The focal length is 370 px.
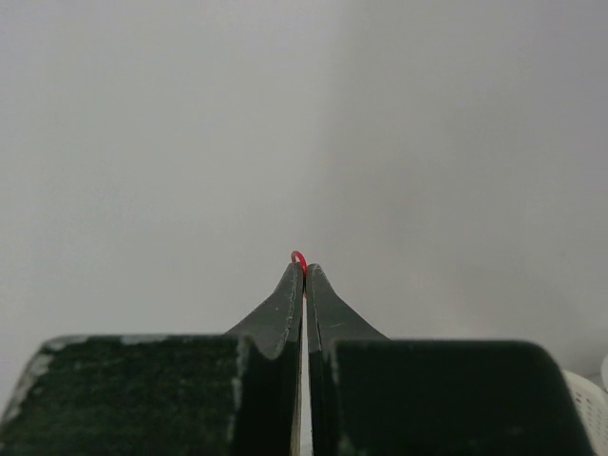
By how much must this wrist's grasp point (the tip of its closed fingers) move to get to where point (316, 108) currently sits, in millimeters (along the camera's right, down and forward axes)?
(8, -110, 136)

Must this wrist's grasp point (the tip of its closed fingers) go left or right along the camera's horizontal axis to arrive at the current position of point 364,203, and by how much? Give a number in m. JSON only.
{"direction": "right", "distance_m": 0.051}

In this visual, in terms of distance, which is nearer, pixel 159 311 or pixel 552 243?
pixel 552 243

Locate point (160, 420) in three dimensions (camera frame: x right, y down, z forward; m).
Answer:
(-0.012, 0.015, 0.030)

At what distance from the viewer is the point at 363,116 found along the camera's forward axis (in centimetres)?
28.7

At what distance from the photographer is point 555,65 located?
260 mm

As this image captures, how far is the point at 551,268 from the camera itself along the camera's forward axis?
37.3 centimetres

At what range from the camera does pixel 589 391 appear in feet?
1.322

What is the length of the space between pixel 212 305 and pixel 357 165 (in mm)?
231

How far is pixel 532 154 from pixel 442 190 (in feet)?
0.246

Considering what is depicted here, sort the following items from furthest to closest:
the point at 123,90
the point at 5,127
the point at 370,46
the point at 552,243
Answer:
1. the point at 552,243
2. the point at 5,127
3. the point at 123,90
4. the point at 370,46

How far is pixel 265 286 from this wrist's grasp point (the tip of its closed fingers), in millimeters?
258

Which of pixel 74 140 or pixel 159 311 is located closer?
pixel 74 140

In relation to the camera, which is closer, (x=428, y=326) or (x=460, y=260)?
(x=460, y=260)

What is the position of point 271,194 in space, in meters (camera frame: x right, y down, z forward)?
(-0.033, -0.032, 0.331)

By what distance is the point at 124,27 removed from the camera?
0.258m

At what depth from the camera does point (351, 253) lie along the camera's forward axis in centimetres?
36.8

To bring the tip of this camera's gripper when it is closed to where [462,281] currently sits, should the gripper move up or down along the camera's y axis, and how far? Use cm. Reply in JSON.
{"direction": "down", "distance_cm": 3.7}

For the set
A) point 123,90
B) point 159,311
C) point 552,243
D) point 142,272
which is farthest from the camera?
point 159,311

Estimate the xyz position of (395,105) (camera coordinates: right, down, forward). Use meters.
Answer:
(0.066, -0.094, 0.281)

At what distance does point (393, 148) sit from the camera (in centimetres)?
30.2

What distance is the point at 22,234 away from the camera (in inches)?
14.51

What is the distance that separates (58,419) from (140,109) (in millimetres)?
304

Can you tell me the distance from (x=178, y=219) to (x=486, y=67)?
286mm

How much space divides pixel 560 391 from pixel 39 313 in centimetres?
54.0

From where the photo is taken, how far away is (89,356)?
3.3 cm

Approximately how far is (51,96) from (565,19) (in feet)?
1.232
